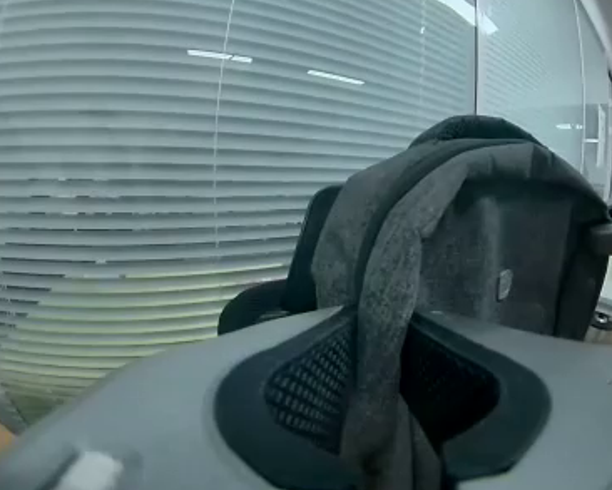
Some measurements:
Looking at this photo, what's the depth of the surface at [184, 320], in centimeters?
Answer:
Seen from the camera, the surface at [184, 320] lies at a depth of 39.3cm.
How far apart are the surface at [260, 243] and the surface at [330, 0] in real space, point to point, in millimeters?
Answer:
Between the surface at [260, 243] and the surface at [330, 0], the distance is 410mm.
